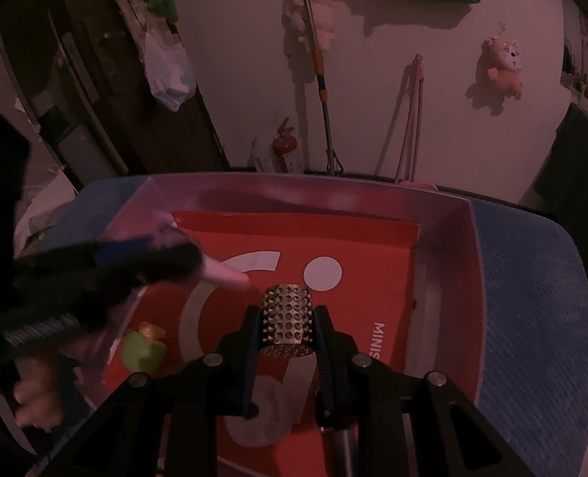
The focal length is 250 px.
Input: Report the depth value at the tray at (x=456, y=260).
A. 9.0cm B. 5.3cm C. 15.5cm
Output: C
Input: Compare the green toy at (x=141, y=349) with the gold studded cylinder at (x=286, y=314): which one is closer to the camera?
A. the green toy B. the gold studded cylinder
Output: B
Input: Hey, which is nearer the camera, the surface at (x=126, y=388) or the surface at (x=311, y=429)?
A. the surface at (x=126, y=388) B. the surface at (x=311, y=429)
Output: A
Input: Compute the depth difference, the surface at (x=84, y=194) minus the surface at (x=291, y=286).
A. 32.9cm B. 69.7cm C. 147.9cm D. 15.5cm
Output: A
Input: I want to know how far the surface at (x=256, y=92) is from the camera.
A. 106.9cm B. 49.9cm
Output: A
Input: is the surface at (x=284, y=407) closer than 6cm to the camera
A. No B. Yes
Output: A
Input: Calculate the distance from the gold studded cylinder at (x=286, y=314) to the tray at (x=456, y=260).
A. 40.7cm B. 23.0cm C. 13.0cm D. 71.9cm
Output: C
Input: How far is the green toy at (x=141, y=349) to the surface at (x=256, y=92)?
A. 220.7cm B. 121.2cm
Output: B
